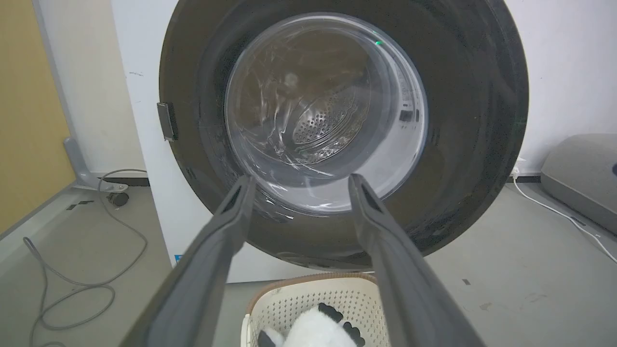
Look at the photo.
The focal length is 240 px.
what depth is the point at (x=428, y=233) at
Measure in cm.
34.9
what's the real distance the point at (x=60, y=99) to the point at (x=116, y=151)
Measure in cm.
25.4
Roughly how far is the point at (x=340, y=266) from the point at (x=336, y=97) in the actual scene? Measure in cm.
31.5
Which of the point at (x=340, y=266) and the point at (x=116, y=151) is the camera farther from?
point at (x=116, y=151)
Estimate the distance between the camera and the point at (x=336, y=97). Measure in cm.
46.8
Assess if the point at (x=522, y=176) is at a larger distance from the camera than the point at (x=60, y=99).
Yep
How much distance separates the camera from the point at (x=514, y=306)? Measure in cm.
63.6
